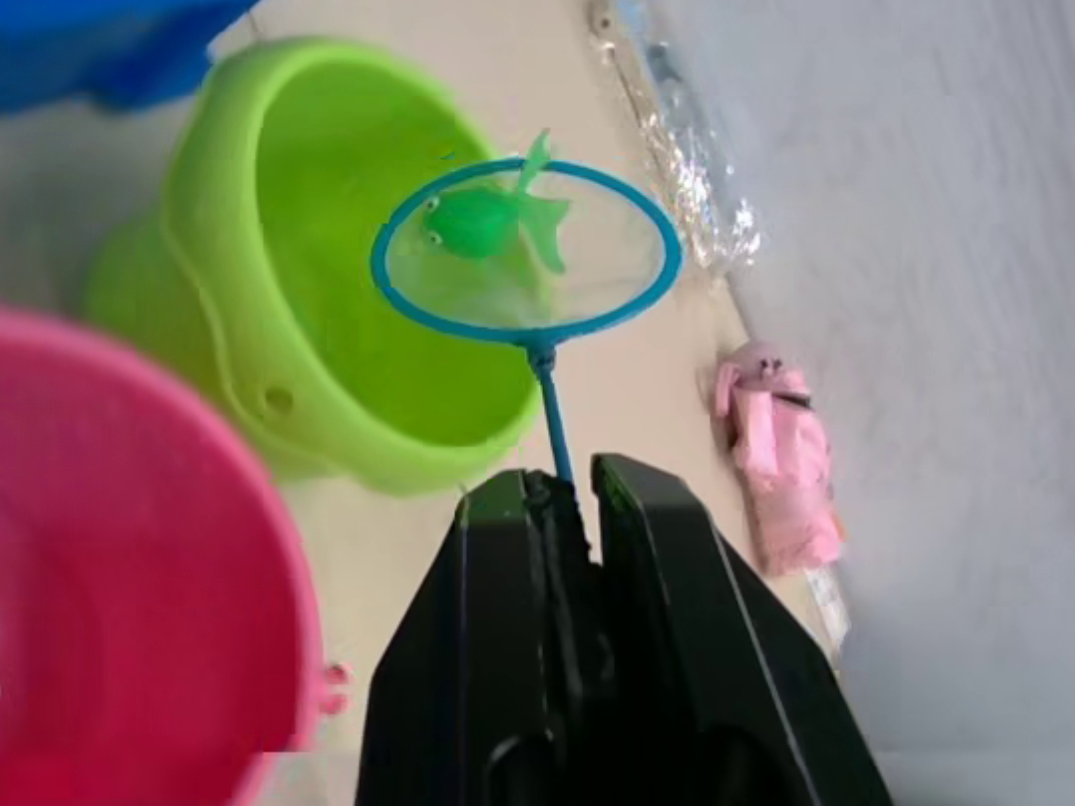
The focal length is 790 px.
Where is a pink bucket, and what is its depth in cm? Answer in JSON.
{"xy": [122, 597], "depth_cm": 17.8}
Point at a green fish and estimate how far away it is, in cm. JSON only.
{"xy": [471, 222], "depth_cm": 18.0}
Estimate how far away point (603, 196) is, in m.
0.193
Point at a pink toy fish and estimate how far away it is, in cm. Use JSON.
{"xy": [778, 435], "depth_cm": 54.7}
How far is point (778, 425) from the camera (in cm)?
54.9
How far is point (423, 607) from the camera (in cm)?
6.8
